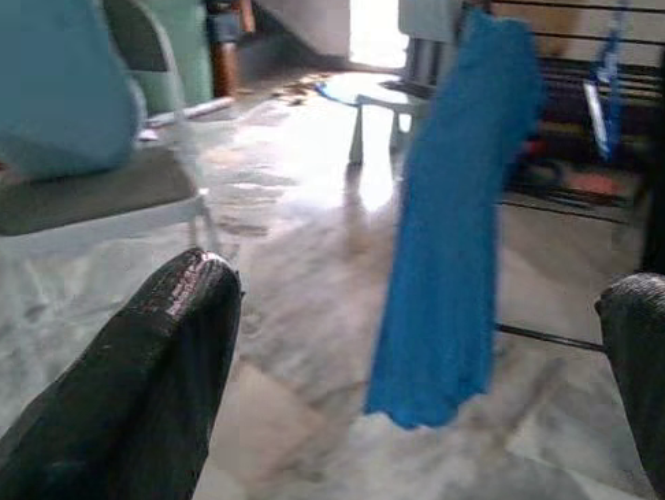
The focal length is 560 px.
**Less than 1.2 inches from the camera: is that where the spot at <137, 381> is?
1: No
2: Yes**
1: No

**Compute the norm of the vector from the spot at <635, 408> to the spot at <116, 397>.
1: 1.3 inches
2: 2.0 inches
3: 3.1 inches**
3: 3.1 inches

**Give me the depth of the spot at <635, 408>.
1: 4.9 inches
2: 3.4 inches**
2: 3.4 inches

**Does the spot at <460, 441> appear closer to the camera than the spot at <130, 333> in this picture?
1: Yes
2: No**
2: No

